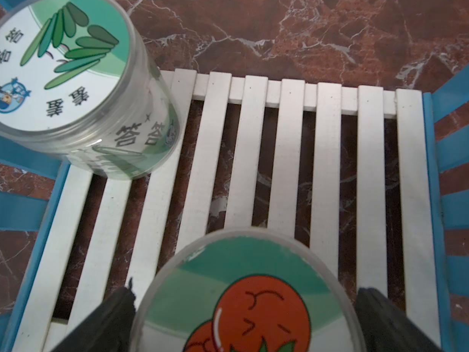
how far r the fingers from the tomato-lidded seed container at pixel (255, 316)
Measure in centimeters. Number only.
0.8
